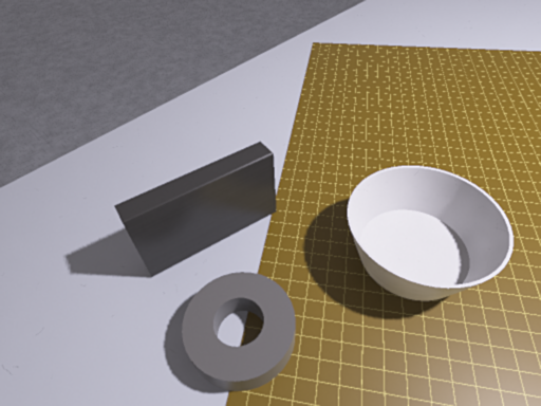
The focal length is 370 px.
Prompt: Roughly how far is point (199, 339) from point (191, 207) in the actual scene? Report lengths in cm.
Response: 8.6

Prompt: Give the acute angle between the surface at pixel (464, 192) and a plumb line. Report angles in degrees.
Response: 17

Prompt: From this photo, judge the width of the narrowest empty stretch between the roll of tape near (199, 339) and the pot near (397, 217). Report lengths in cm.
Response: 5.7

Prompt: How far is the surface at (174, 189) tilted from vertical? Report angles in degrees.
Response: 90

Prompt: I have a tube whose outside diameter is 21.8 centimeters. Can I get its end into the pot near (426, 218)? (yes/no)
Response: No.

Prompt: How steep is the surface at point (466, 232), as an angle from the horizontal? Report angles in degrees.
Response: 71

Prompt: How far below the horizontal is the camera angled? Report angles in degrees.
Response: 48

